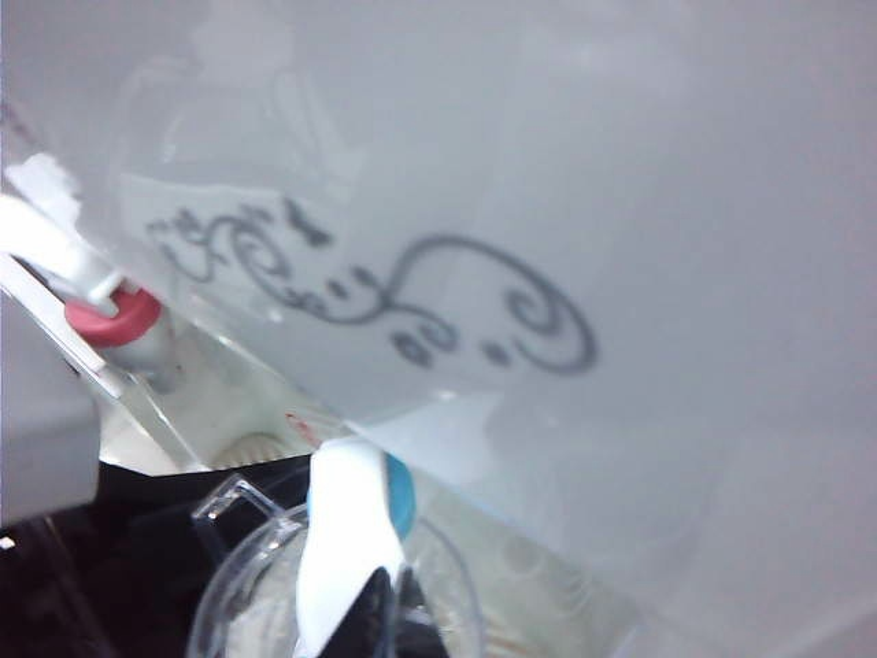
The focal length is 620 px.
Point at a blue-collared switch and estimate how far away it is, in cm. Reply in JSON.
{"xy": [352, 527], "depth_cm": 11.6}
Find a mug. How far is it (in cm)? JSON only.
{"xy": [262, 591], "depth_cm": 20.0}
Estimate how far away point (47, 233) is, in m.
0.174
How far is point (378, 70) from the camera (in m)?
0.052
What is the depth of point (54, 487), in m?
0.124
